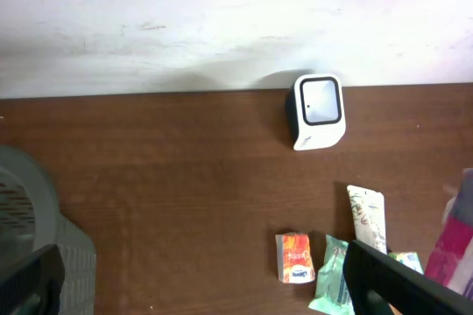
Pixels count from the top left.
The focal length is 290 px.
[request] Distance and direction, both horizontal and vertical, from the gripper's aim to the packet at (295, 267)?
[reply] Just 14.8 centimetres to the right and 28.9 centimetres down.
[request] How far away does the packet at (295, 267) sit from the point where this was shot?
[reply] Roughly 45.9 centimetres from the viewpoint.
